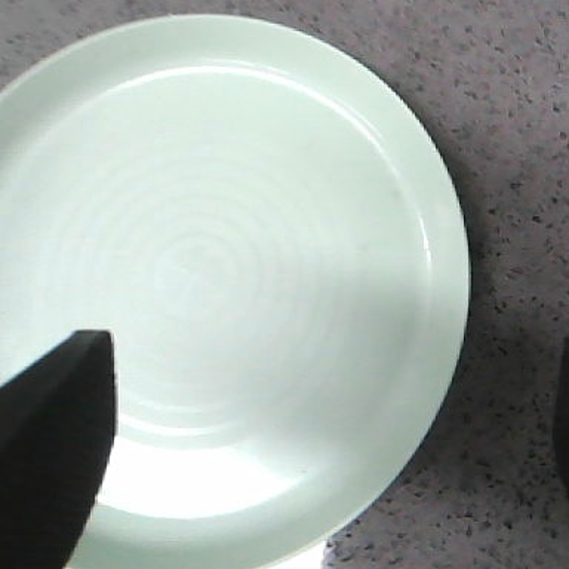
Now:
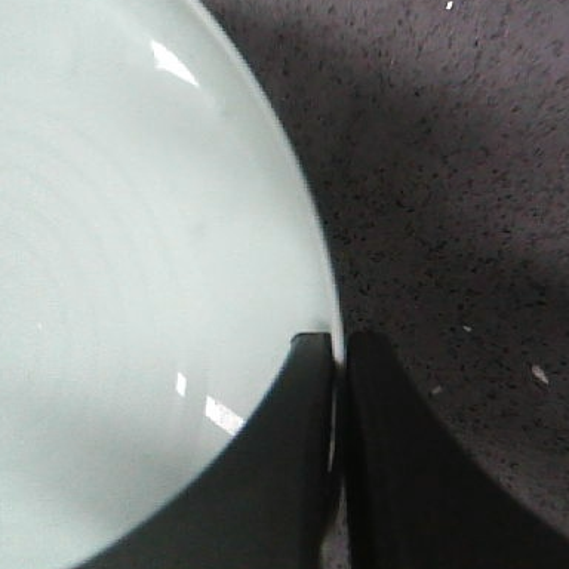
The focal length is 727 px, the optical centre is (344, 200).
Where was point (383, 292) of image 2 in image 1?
[521, 312]
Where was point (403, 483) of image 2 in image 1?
on the gripper
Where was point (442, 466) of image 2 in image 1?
on the gripper
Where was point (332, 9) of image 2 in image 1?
[469, 29]
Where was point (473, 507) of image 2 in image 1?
on the gripper
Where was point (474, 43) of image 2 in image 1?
out of view
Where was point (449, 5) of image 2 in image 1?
out of view
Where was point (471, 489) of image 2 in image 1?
on the gripper
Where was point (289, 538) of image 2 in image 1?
on the gripper
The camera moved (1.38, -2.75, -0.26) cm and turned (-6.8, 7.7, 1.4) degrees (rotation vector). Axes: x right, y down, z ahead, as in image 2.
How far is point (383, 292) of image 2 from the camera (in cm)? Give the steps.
Same point in image 1: (521, 312)
Lens distortion: small
With the camera's turn undone = (521, 312) rotated by (6.8, -7.7, -1.4) degrees = (420, 220)
Disparity in y = 220 − 292 = -72 px
Pixels from centre = 220 − 200 = 20 px
Depth = (focal length × move down − pixels from centre × move ahead) ÷ disparity = (727 × (-2.75) − 20 × (-0.26)) ÷ (-72) = (-1999.25 − (-5.2)) ÷ (-72) = -1994.05 ÷ (-72) = 27.7 cm
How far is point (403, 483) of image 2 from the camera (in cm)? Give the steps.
Same point in image 1: it moves with the camera, so can't triangulate
Depth by eye ≈ 7.4 cm
